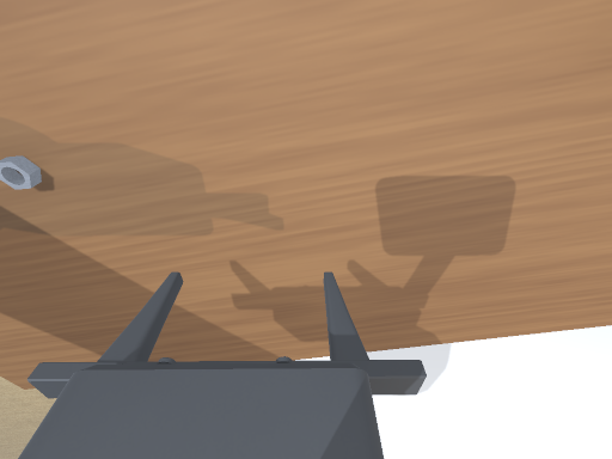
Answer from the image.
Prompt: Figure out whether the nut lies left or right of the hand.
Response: left

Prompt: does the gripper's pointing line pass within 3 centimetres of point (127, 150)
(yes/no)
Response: No.

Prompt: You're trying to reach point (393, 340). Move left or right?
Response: right

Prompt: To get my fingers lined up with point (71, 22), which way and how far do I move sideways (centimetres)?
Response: 5.6 to the left

